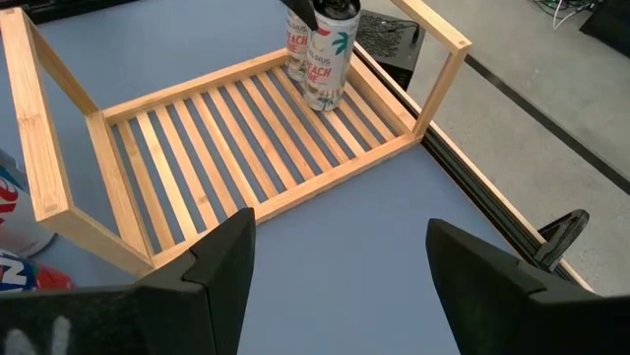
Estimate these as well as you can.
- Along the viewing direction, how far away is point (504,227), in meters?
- 0.399 meters
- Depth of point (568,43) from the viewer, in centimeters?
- 200.8 centimeters
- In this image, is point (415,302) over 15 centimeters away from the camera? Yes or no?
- yes
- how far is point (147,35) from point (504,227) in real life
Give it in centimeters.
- 62.7 centimeters
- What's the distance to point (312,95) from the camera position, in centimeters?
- 45.1 centimeters
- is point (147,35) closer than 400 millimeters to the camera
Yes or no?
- no
